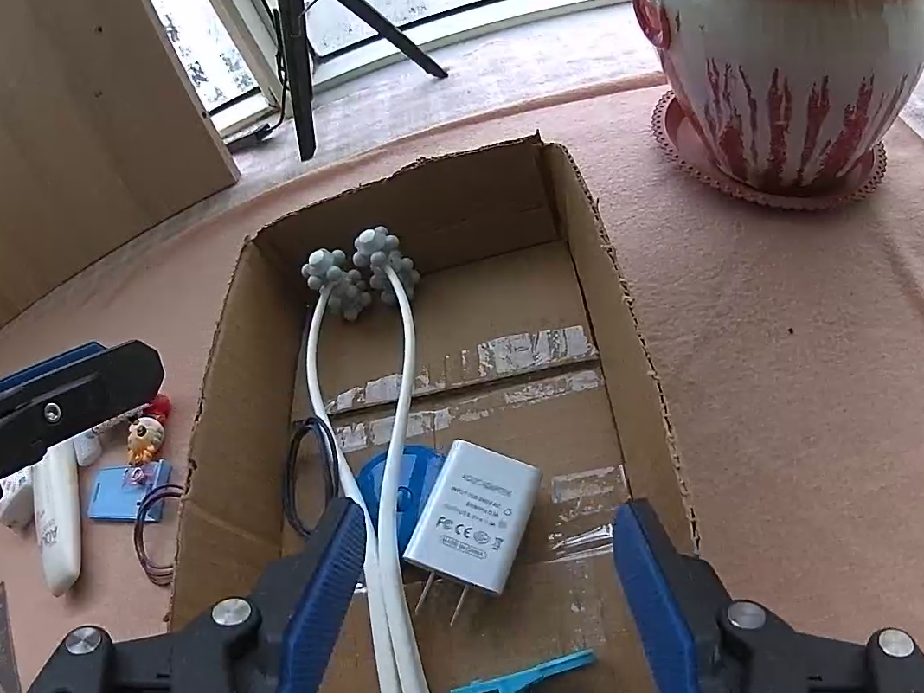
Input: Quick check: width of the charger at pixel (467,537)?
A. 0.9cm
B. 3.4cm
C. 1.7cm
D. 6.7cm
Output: B.
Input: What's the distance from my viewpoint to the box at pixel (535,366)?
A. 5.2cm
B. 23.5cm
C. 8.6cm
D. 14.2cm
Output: B.
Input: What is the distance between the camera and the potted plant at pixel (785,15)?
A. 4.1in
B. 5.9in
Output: B.
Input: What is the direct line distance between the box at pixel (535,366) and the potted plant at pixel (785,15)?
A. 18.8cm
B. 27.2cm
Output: A.
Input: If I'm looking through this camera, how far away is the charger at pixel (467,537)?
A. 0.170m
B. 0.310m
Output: A.
